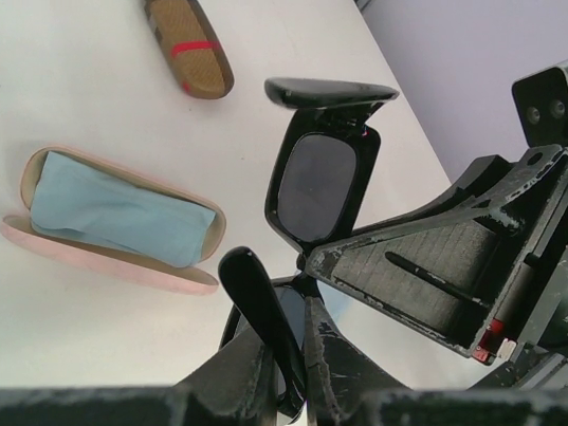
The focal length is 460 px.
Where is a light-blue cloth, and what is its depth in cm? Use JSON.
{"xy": [91, 209], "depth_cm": 35.7}
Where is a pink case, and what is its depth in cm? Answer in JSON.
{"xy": [131, 267], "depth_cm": 32.4}
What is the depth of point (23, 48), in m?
0.404
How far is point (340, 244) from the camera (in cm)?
19.8
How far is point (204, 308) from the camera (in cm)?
40.3
